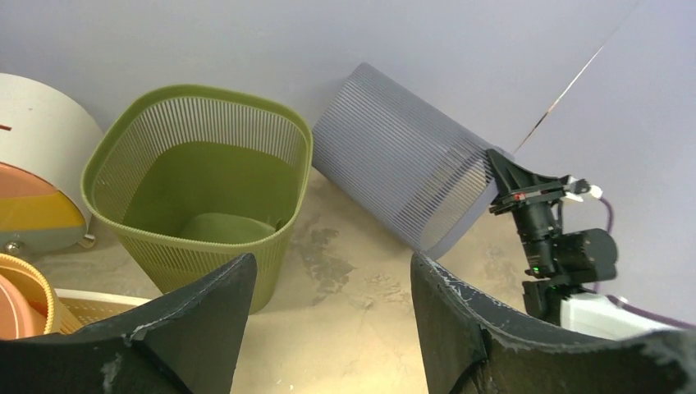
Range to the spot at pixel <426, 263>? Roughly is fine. 13 centimeters or so.
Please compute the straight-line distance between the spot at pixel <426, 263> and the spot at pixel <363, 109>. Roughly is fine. Estimated: 51 centimeters.
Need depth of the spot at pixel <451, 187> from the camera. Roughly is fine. 56 centimeters from the camera.
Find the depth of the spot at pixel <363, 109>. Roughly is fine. Estimated at 60 centimeters.
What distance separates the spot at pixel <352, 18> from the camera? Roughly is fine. Looks like 60 centimeters.
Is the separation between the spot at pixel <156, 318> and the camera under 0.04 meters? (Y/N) N.
